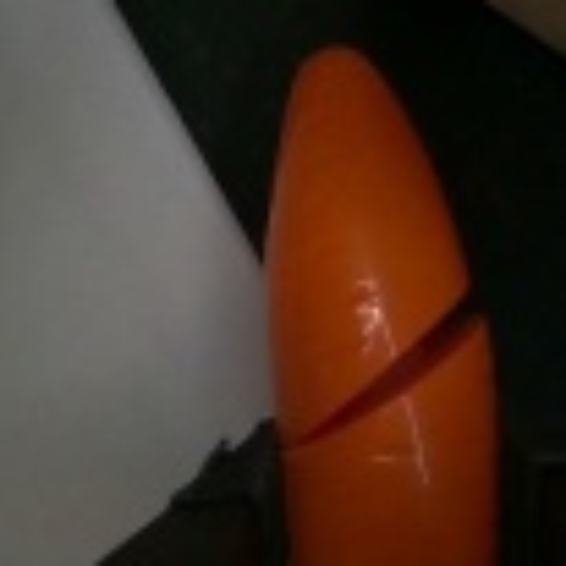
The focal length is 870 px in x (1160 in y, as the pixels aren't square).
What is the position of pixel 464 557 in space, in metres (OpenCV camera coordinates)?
(0.026, 0.030, 0.121)

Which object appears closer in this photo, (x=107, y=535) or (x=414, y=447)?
(x=414, y=447)

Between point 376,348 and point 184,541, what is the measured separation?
0.119 feet

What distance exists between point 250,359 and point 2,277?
1.91 inches

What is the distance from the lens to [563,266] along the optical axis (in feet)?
0.558

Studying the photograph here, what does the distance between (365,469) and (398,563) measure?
1.1 centimetres

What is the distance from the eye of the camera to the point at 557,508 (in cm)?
10.5

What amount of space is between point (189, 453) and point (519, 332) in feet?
0.219

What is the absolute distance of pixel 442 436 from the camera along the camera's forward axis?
121mm

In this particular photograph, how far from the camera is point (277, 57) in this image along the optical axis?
17.5 cm

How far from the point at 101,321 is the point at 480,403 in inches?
3.02

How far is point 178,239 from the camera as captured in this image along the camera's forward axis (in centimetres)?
17.0

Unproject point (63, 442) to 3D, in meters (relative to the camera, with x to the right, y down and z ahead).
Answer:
(-0.041, 0.023, 0.165)

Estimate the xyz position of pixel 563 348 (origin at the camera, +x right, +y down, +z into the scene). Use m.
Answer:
(0.056, 0.010, 0.168)

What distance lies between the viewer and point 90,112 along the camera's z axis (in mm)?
173

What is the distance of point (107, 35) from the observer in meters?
0.175

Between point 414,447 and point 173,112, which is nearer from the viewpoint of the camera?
point 414,447

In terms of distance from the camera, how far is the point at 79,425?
6.53 inches

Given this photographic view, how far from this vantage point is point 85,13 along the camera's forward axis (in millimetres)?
175

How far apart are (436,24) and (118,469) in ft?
0.300
